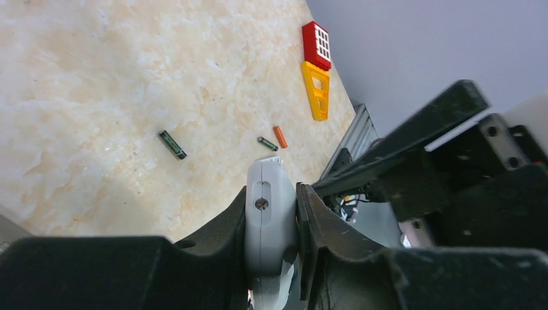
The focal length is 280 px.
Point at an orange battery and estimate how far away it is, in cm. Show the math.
Pixel: (280, 136)
Opposite edges: (275, 126), (285, 148)
Apparent span = √((285 - 275)² + (148 - 126)²) = 24 px
Physical span ≈ 4.5 cm
Distance = focal length · physical span / apparent span = 280 · 4.5 / 24 = 52.5 cm
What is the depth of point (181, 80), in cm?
38.3
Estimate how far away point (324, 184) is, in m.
0.189
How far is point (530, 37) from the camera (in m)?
0.568
